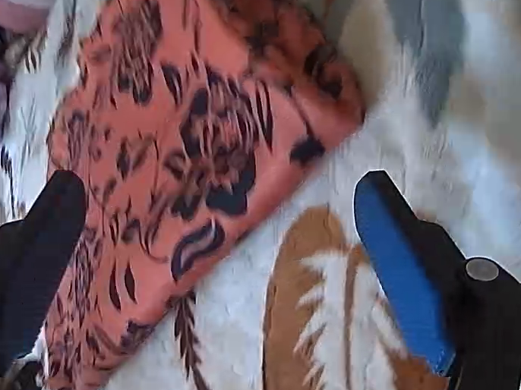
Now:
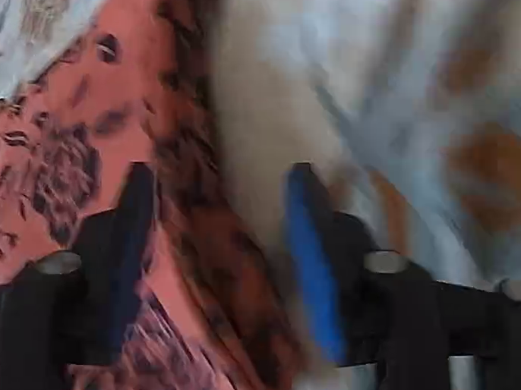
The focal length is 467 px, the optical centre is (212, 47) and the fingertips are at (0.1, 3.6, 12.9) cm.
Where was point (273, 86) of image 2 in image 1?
out of view
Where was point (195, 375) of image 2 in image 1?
[260, 119]
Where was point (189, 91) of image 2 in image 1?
out of view
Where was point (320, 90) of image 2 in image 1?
out of view
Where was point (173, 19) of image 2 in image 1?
out of view
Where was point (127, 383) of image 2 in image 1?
[208, 173]
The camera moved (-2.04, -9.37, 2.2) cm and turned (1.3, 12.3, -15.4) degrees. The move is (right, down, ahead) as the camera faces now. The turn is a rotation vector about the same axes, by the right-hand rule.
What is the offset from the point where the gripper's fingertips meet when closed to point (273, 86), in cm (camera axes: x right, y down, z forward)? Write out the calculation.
Same point in image 1: out of view, so can't triangulate
Depth by eye ≈ 21.0 cm
Right of the camera = (x - centre x) · depth / focal length = (273 - 212) · 21.0 / 467 = 2.7 cm
Down from the camera = (y - centre y) · depth / focal length = (86 - 47) · 21.0 / 467 = 1.8 cm
From the fingertips = (right, down, depth) - fingertips = (2.7, 1.8, 21.0) - (0.1, 3.6, 12.9) = (2.6, -1.8, 8.1) cm
Between the fingers? no
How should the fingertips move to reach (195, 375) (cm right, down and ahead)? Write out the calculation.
Same point in image 1: (260, 119)
Lens distortion: too large to triangulate
Depth by eye ≈ 12.9 cm
Right of the camera ≈ -0.6 cm
Down from the camera ≈ 11.0 cm
From the fingertips = (right, down, depth) - fingertips = (-0.6, 11.0, 12.9) - (0.1, 3.6, 12.9) = (-0.7, 7.4, 0.0) cm
Between the fingers? no
